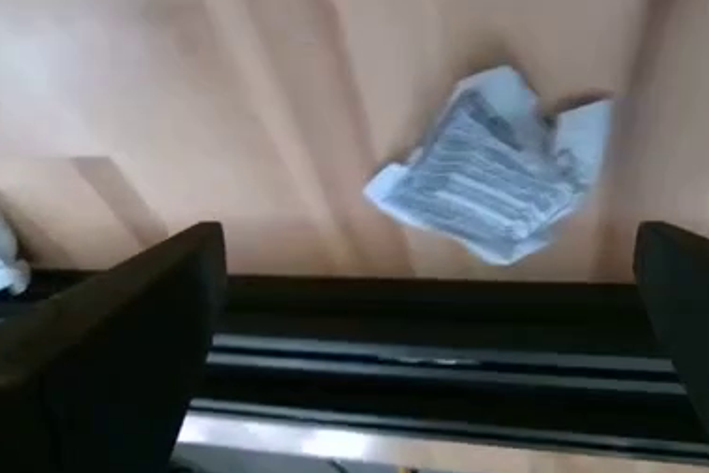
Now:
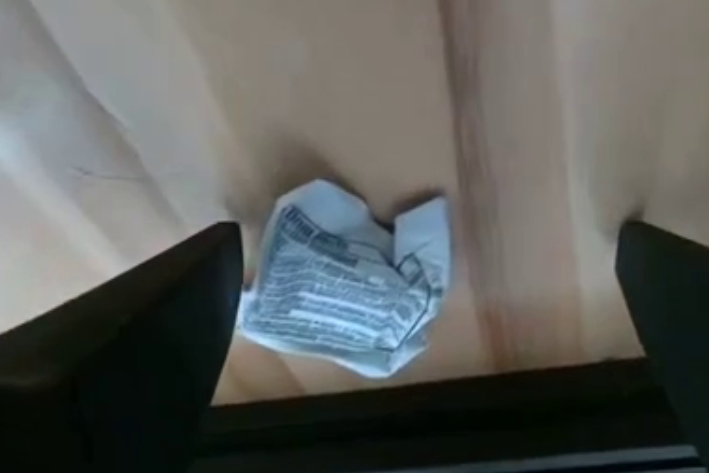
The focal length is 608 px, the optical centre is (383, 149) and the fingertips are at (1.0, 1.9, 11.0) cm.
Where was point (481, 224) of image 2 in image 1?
[635, 132]
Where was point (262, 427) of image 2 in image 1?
[361, 299]
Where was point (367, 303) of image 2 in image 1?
[511, 192]
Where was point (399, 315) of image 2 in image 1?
[537, 206]
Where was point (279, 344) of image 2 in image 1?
[416, 220]
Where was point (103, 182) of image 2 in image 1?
[302, 47]
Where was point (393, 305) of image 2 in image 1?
[535, 197]
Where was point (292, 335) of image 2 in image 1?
[432, 213]
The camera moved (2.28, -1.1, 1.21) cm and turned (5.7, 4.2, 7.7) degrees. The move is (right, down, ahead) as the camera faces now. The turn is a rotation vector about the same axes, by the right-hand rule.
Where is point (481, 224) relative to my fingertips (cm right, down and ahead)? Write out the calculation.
Same point in image 1: (635, 132)
Lens distortion: small
Without the rotation = (635, 132) rotated by (-5.7, -4.2, -7.7) degrees = (584, 162)
Disparity in x = 584 - 481 = 103 px
Pixels from centre = 584 - 383 = 201 px
Depth = (focal length * move right - pixels from centre * move ahead) / disparity = (608 * 2.28 - 201 * 1.21) / 103 = (1386.24 - 243.21) / 103 = 1143.03 / 103 = 11.1 cm
Right of the camera = (x - centre x) * depth / focal length = (481 - 383) * 11.1 / 608 = 1.8 cm
Down from the camera = (y - centre y) * depth / focal length = (224 - 149) * 11.1 / 608 = 1.4 cm
From the fingertips = (right, down, depth) - fingertips = (1.8, 1.4, 11.1) - (1.0, 1.9, 11.0) = (0.8, -0.5, 0.1) cm
Would the fingertips close on that exact spot? yes
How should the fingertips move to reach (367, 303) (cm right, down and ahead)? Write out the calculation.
Same point in image 1: (511, 192)
Lens distortion: small
Without the rotation = (511, 192) rotated by (-5.7, -4.2, -7.7) degrees = (475, 238)
Disparity in x = 475 - 367 = 108 px
Pixels from centre = 475 - 383 = 92 px
Depth = (focal length * move right - pixels from centre * move ahead) / disparity = (608 * 2.28 - 92 * 1.21) / 108 = (1386.24 - 111.32) / 108 = 1274.92 / 108 = 11.8 cm
Right of the camera = (x - centre x) * depth / focal length = (367 - 383) * 11.8 / 608 = -0.3 cm
Down from the camera = (y - centre y) * depth / focal length = (303 - 149) * 11.8 / 608 = 3.0 cm
From the fingertips = (right, down, depth) - fingertips = (-0.3, 3.0, 11.8) - (1.0, 1.9, 11.0) = (-1.3, 1.1, 0.8) cm
Would the fingertips close on that exact spot? maybe
